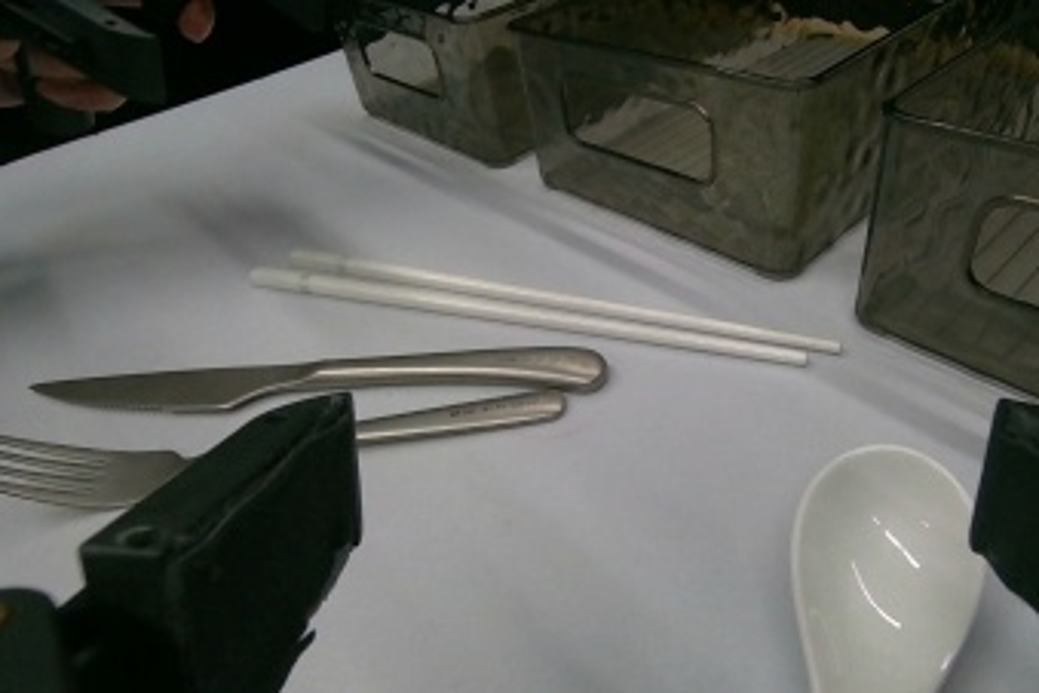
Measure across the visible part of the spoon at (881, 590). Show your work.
Actual size ≈ 4.1 cm
Opposite edges: (792, 590), (982, 590)
Apparent size = 982 - 792 = 190 px
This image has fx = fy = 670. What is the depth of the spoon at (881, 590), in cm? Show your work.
Distance from the camera = focal length · actual size / apparent size = 670 · 4.1 / 190 = 14.5 cm
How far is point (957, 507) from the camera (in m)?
0.156
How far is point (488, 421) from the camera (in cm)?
21.9
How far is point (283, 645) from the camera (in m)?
0.066
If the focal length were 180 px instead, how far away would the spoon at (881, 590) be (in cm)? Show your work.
Distance from the camera = focal length · actual size / apparent size = 180 · 4.1 / 190 = 3.9 cm
